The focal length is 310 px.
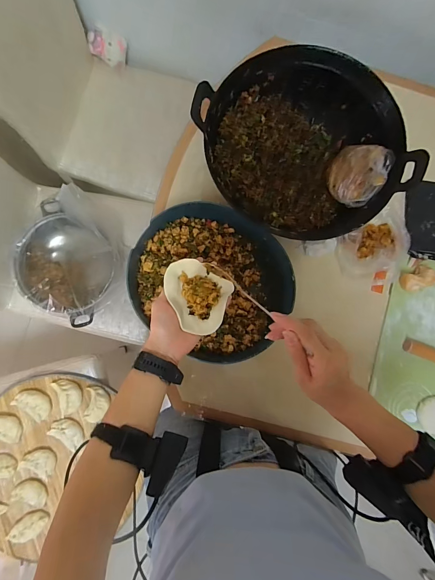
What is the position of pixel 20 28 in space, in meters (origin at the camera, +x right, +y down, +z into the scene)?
(-0.450, -0.596, 0.698)

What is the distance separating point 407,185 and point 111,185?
81.5 cm

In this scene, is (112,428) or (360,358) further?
(360,358)

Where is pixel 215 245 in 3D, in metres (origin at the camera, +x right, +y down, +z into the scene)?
(-0.004, -0.083, 0.573)

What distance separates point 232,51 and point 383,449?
3.289 feet

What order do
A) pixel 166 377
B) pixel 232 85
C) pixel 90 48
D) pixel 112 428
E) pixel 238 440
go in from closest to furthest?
pixel 112 428 < pixel 166 377 < pixel 238 440 < pixel 232 85 < pixel 90 48

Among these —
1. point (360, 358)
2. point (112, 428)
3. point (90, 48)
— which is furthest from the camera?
point (90, 48)

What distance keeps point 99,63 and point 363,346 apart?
116.3 centimetres

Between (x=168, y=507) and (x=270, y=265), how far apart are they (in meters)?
0.43

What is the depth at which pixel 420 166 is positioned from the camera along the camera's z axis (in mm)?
515

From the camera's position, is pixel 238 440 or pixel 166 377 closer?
pixel 166 377

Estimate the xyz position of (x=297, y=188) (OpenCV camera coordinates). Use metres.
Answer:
(0.172, -0.218, 0.656)

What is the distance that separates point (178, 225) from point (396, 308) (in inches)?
19.72

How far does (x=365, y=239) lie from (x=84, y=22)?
1.02m

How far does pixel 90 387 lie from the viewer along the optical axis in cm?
86.6

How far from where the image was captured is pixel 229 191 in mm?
549

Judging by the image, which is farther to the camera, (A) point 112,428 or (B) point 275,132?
(B) point 275,132

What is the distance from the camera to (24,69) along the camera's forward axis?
2.445 feet

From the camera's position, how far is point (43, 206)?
847 millimetres

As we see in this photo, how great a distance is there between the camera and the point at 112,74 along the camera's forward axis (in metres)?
0.99

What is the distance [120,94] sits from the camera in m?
0.97

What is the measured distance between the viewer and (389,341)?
65.5cm

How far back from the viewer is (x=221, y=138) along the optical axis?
56.8 cm
